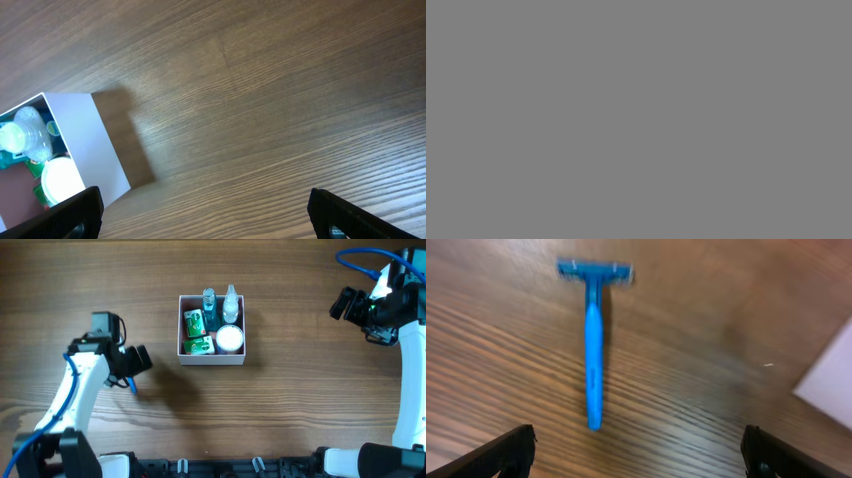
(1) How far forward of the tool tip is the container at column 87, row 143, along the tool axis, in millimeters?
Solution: 219 millimeters in the pointing direction.
